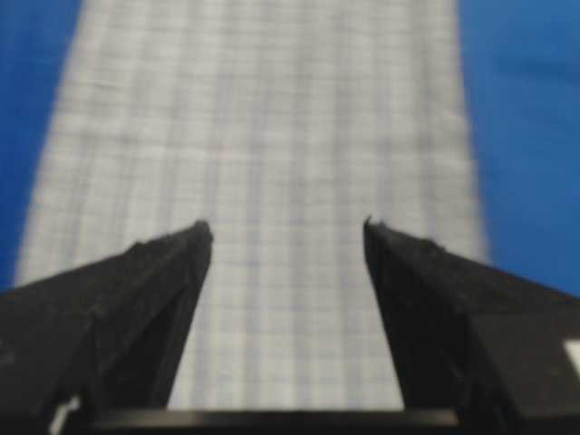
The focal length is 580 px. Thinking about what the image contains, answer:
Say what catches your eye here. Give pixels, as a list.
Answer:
- towel (271, 136)

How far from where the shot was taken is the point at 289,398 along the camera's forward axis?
0.285 metres

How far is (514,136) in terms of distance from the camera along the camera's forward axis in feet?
1.108

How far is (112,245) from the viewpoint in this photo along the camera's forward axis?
31.7cm

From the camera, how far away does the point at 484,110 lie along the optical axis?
0.347 meters

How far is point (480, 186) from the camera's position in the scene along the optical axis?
12.98 inches

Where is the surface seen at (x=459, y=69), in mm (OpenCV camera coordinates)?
(112, -90, 359)

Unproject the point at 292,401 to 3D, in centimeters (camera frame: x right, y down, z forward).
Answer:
(0.6, 9.3, 28.5)

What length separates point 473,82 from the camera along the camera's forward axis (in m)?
0.356

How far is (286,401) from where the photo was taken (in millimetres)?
285

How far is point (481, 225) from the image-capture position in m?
0.322
